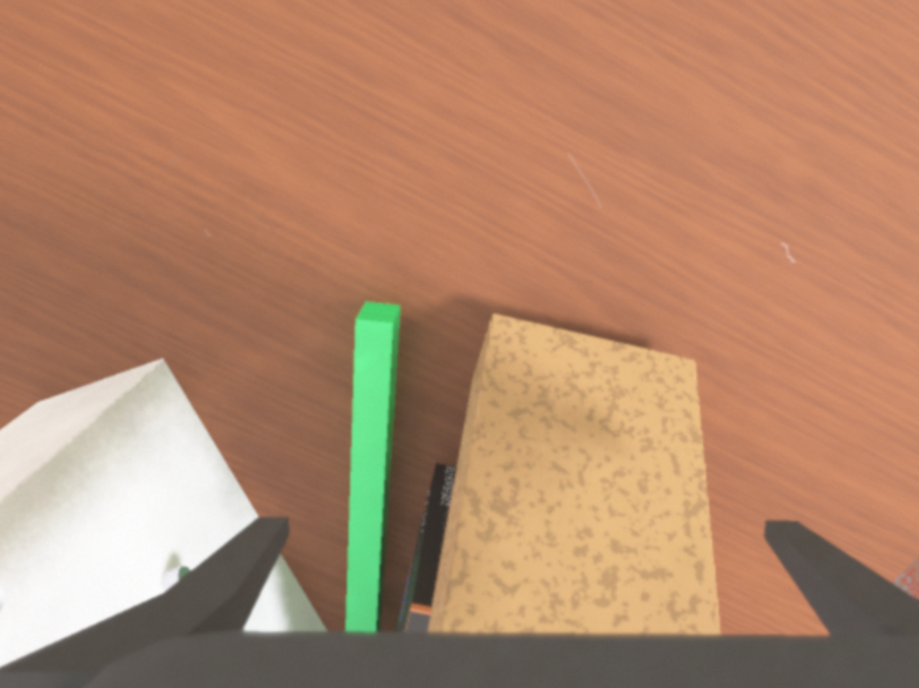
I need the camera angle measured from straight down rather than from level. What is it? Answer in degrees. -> 23°
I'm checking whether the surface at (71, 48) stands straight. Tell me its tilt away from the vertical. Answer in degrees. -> 90°
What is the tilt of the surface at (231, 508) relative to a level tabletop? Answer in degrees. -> 90°
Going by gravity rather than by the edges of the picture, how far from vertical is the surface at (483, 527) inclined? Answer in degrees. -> 27°
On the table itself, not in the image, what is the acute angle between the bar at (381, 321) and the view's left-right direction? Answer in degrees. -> 85°
